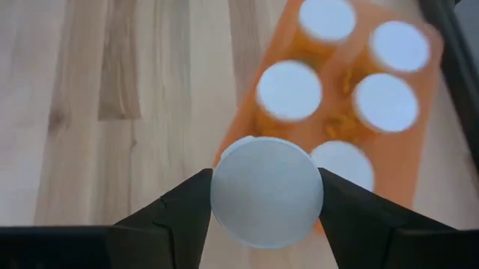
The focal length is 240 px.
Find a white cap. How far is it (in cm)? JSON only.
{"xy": [266, 183], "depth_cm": 9.3}
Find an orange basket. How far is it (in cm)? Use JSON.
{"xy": [393, 149], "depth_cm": 23.8}
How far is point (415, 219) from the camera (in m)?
0.061
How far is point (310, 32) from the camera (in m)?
0.197
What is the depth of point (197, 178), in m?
0.092
